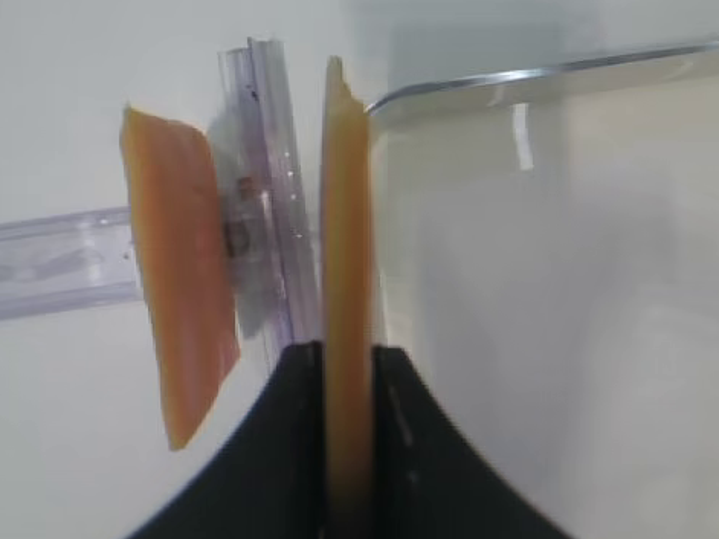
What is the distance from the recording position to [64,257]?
274 millimetres

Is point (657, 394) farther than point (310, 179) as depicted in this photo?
Yes

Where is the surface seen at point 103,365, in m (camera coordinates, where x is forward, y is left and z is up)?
(0.283, 0.096, -0.036)

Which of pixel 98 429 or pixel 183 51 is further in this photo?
pixel 98 429

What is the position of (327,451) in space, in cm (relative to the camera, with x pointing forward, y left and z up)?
(9.3, 0.4, -2.2)

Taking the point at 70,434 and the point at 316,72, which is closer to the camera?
the point at 316,72

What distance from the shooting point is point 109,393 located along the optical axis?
28.5cm

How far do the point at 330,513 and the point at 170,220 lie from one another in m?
0.115

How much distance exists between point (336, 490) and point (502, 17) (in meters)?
0.211

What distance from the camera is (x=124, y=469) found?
0.291 meters

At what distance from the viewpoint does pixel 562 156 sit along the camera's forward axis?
271 millimetres

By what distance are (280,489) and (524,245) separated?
0.697 ft

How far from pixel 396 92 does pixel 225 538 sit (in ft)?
0.706

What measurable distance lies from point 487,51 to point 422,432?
200 mm

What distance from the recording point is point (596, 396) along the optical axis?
0.289 m

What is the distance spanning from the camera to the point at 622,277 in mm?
281

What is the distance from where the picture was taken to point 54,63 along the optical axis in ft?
0.856

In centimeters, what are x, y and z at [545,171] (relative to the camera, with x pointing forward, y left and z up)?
(27.3, -6.8, 3.6)

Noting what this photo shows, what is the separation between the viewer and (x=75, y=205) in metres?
0.271

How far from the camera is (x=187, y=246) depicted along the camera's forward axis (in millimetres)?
206

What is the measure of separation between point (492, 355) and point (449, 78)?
0.341 ft
